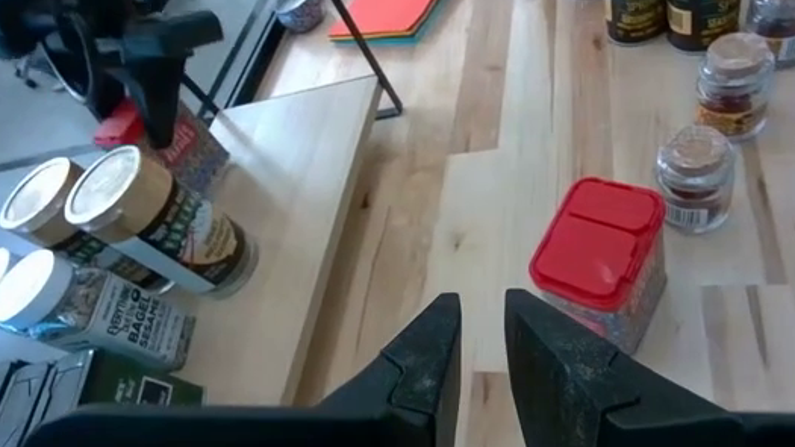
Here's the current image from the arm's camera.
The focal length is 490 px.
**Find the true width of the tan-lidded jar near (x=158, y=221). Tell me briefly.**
The real-world width of the tan-lidded jar near (x=158, y=221) is close to 5.4 centimeters.

